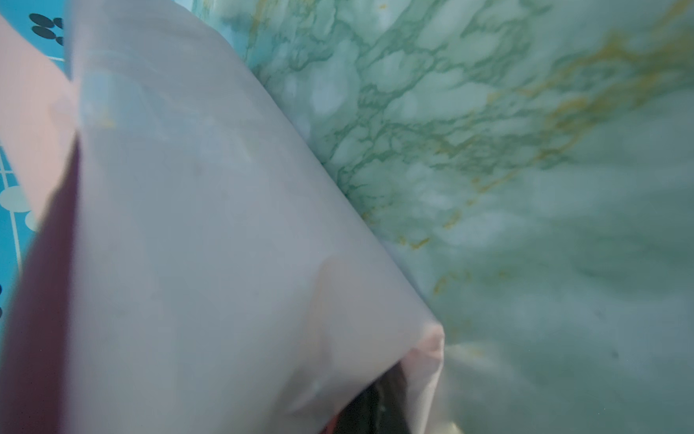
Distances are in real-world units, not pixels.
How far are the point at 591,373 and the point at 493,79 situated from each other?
7.2 cm

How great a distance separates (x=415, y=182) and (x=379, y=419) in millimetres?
65

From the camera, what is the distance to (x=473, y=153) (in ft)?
0.246

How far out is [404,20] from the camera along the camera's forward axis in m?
0.091

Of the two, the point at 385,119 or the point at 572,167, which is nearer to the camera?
the point at 572,167

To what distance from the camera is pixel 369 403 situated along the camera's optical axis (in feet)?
0.229

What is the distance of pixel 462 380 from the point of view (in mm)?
78

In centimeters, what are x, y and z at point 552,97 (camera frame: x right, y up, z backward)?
(5.0, 2.7, -6.1)

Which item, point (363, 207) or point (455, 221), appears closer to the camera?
point (455, 221)

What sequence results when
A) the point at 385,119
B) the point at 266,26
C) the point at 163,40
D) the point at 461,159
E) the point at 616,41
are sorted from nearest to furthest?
1. the point at 616,41
2. the point at 461,159
3. the point at 385,119
4. the point at 163,40
5. the point at 266,26

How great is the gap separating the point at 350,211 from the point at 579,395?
81mm

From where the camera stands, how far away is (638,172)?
2.00 inches

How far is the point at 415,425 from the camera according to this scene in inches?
3.45

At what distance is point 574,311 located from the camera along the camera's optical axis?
59 mm

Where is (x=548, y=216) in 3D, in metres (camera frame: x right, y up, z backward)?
(0.050, 0.000, -0.062)

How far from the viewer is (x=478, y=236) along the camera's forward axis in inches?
2.94

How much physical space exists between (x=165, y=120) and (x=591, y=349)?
131 millimetres

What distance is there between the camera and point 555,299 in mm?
62

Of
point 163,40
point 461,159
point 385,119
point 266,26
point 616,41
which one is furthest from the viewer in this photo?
point 266,26

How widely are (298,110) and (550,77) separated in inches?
4.30

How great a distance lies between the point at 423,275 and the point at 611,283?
0.152ft

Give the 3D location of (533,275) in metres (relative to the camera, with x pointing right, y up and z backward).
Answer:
(0.048, -0.014, -0.065)

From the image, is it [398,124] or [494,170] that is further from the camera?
[398,124]
